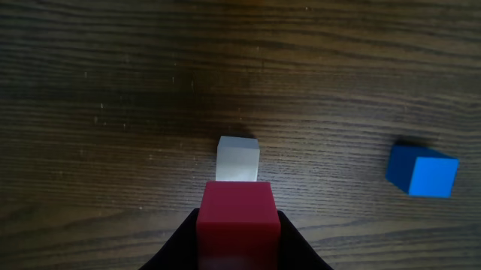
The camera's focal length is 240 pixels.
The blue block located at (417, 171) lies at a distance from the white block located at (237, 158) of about 11.2 cm.
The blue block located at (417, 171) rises 2.8 cm from the table.
